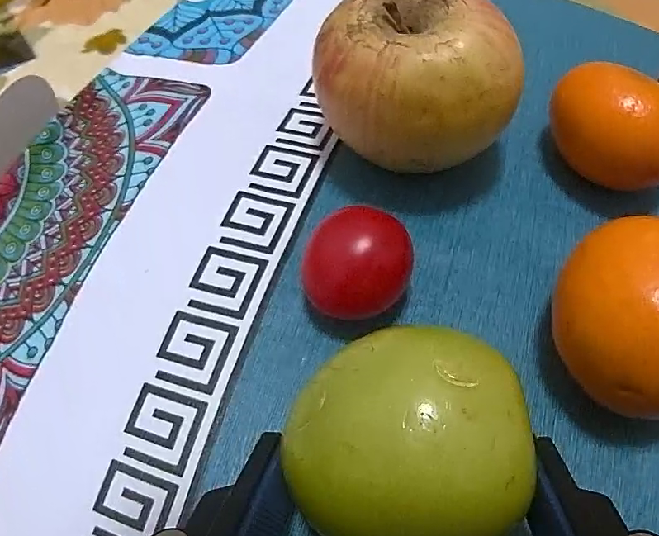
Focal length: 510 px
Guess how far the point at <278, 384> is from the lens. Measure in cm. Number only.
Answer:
14.2
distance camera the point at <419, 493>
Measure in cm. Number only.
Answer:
8.3
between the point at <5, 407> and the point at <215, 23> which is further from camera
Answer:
point at <215, 23>
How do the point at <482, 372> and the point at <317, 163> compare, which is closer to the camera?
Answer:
point at <482, 372>
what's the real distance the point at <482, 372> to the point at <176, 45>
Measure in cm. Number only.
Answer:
22.3
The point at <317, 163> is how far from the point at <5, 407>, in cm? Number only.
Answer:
13.9
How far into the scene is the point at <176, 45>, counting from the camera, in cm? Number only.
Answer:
23.5
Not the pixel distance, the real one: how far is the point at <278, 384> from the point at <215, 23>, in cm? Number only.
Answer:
19.9
